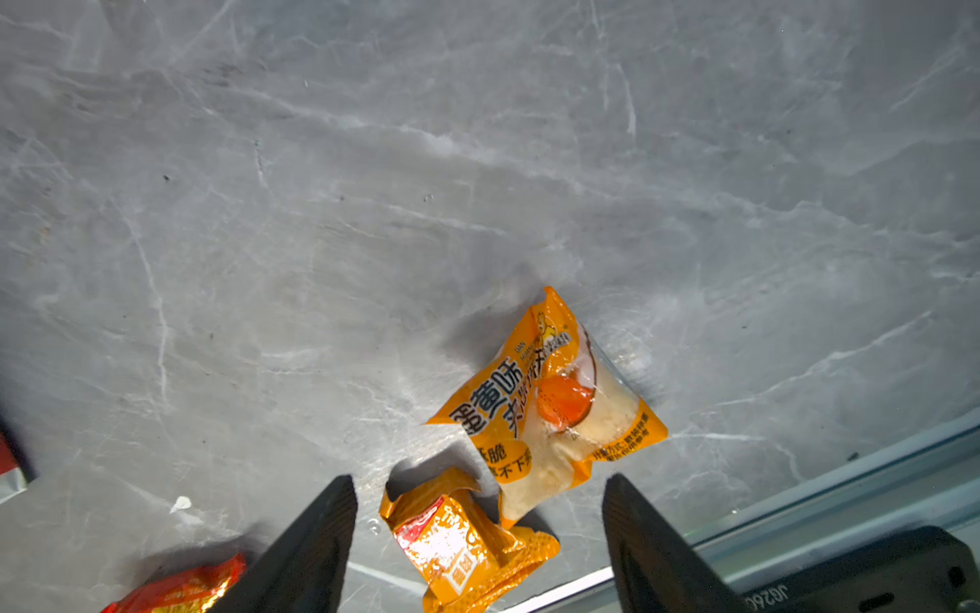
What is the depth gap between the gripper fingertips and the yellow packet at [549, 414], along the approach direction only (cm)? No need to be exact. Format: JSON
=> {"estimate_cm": 5}
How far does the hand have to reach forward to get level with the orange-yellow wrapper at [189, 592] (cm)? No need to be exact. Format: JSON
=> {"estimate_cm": 3}
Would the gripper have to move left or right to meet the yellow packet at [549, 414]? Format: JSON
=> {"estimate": "right"}
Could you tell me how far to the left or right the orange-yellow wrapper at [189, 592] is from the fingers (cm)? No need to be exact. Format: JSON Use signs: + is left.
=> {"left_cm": 14}
